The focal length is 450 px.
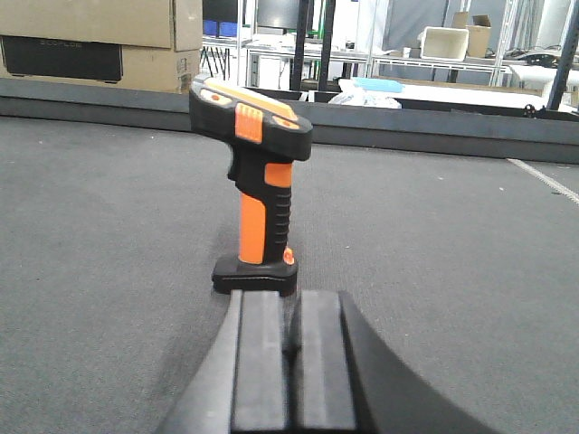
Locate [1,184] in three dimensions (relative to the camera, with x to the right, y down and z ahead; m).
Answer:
(-0.396, -0.028, 0.621)

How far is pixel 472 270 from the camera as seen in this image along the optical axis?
0.488 m

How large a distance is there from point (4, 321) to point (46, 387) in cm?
9.2

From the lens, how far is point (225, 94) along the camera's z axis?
1.168 feet

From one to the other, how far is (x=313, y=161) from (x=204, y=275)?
435 millimetres

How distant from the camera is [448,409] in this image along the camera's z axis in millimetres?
74

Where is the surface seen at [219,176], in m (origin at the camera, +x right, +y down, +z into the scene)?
(-0.113, -0.045, 0.721)

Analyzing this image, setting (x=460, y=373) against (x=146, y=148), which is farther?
(x=146, y=148)

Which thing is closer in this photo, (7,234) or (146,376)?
(146,376)

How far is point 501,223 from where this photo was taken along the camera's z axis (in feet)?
2.013

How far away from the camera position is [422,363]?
1.143 feet

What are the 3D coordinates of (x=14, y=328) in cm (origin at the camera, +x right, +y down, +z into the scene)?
(-21.6, 9.7, 35.4)

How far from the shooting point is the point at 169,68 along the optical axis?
3.155ft

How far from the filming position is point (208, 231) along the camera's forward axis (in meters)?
0.537

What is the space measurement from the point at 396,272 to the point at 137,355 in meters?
0.267

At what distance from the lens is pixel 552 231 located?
23.67 inches

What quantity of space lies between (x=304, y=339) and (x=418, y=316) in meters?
0.339

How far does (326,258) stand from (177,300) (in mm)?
169

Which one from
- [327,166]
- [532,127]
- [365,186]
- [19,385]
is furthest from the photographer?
[532,127]

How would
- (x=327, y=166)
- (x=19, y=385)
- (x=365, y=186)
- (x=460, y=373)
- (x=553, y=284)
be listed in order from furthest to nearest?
(x=327, y=166) > (x=365, y=186) > (x=553, y=284) > (x=460, y=373) > (x=19, y=385)

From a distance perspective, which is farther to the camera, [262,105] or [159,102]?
[159,102]

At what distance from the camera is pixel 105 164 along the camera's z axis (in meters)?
0.734

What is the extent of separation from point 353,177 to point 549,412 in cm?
49.2
